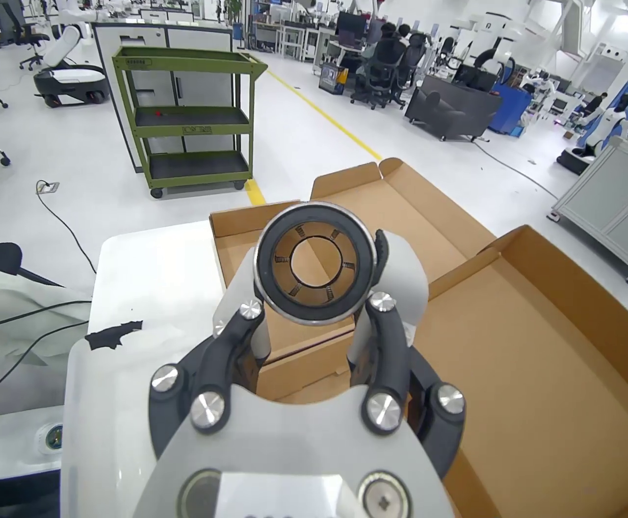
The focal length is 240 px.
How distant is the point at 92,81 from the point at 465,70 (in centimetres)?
380.0

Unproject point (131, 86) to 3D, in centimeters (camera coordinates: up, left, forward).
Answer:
(87.9, 95.2, 119.8)

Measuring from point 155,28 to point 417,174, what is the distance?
4.987 feet

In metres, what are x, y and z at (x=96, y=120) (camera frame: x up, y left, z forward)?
(1.169, 1.925, 2.011)

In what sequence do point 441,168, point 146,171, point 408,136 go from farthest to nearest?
point 408,136, point 441,168, point 146,171

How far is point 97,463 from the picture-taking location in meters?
0.256

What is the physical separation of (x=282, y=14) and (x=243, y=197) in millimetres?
4693

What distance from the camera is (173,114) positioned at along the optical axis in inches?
50.53

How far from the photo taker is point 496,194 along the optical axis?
202.6 cm

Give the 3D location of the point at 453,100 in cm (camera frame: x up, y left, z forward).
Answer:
(161.2, -158.8, 243.3)

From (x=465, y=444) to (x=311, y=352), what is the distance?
209 mm

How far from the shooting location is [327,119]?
2.636 meters

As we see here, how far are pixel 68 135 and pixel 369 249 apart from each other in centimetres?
276.7

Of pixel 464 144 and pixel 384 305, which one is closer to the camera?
pixel 384 305

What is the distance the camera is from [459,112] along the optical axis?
7.924 feet

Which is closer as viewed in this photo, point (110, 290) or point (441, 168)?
point (110, 290)

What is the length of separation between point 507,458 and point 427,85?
337.9 cm

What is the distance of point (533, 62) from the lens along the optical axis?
9.966 ft

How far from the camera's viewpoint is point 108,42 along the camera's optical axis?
1067 millimetres

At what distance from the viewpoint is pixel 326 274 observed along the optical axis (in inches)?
19.02

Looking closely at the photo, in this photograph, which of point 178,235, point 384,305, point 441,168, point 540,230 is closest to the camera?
point 384,305

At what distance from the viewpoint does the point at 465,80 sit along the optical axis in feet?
7.797

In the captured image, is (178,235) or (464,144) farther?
(464,144)
